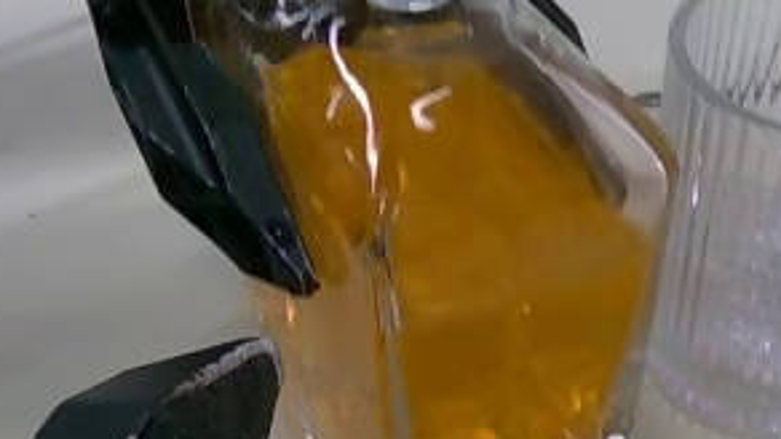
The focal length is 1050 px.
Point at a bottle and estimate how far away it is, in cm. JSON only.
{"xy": [474, 186], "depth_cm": 15.6}
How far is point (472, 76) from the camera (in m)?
0.158
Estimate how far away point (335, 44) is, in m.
0.159
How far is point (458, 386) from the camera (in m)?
0.172
